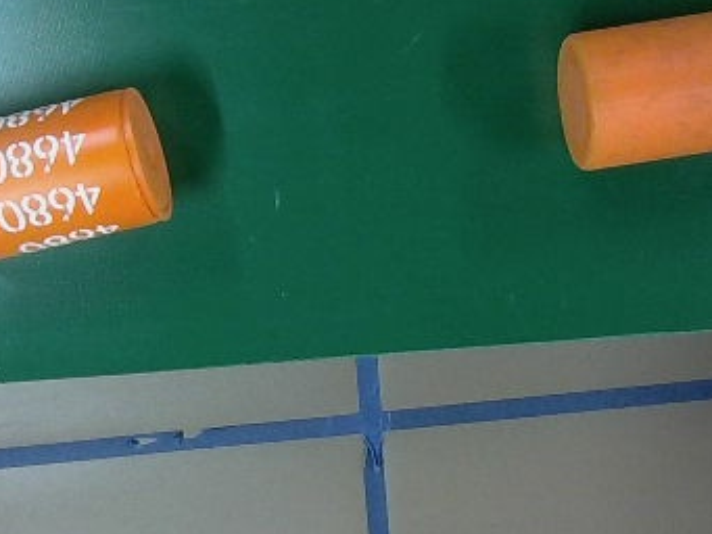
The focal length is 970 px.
Camera distance of the surface at column 608, row 280?
[A] 36.2 cm [B] 17.8 cm
[A]

Along the viewing direction, how far away is the surface at column 537, row 186?
[A] 35.4 cm [B] 57.9 cm [C] 21.7 cm [D] 94.7 cm
[A]

How far does the surface at column 616, row 99 lie from the point of view of this shot?
[A] 119.1 cm [B] 76.8 cm [C] 49.5 cm [D] 31.9 cm
[D]

Find the distance between the surface at column 157, row 445 and the camera.
[A] 12.0 cm [B] 23.1 cm [C] 44.6 cm [D] 6.2 cm
[C]

If I'm looking through this camera, how far away is the surface at column 49, row 389?
[A] 30.7 cm [B] 43.7 cm
[B]

